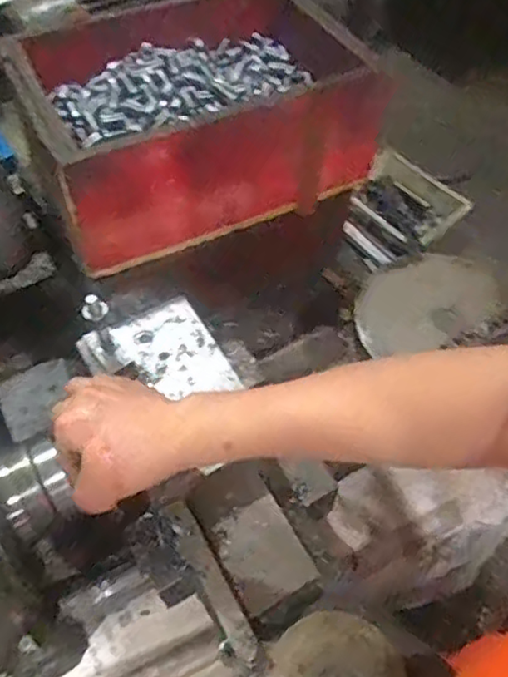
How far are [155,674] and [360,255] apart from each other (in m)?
0.601

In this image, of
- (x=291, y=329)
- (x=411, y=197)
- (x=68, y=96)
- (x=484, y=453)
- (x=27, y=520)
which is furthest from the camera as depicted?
(x=411, y=197)

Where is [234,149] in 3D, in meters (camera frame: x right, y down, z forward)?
(-0.020, -0.186, 0.623)

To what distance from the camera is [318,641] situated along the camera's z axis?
47.8cm

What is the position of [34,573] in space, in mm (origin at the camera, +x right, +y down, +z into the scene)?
(-181, 193, 531)

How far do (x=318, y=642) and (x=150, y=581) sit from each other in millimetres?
151

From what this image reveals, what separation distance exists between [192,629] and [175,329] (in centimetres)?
29.2

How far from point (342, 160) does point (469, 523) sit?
43.9cm

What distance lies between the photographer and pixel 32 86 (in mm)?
632

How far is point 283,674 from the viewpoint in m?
0.471

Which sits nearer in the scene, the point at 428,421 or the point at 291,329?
the point at 428,421

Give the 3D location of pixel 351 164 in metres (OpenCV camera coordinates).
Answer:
(0.113, -0.202, 0.735)

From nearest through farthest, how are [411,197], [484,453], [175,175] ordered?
1. [484,453]
2. [175,175]
3. [411,197]

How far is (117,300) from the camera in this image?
656 millimetres

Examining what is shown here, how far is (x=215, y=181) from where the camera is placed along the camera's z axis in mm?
642

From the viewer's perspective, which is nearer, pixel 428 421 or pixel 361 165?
pixel 428 421

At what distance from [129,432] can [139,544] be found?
0.580ft

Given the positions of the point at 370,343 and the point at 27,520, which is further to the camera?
the point at 370,343

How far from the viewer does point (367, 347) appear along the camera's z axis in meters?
0.657

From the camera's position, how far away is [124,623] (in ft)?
2.029

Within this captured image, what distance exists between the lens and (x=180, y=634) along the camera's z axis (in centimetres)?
62.6

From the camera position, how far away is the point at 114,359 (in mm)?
574

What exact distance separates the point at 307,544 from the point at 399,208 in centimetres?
60.0
